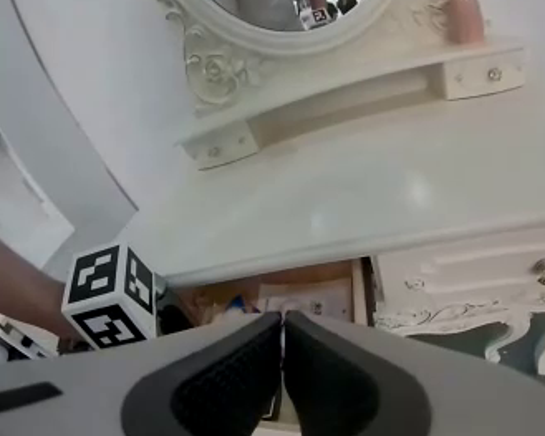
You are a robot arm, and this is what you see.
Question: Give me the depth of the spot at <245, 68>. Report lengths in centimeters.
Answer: 50.1 cm or so.

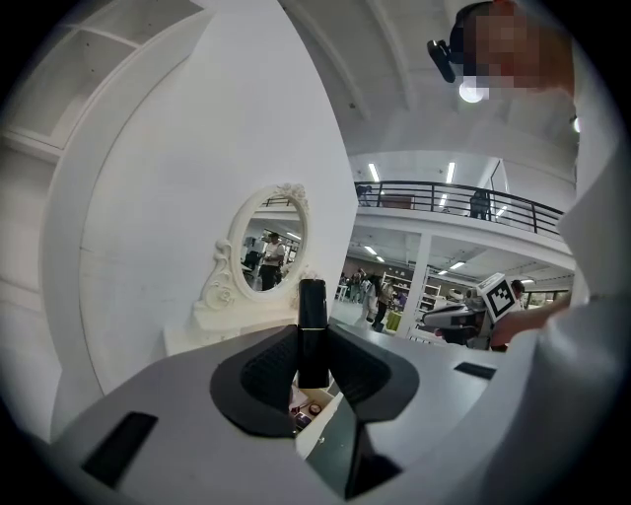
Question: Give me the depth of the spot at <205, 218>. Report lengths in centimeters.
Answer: 50.7 cm or so.

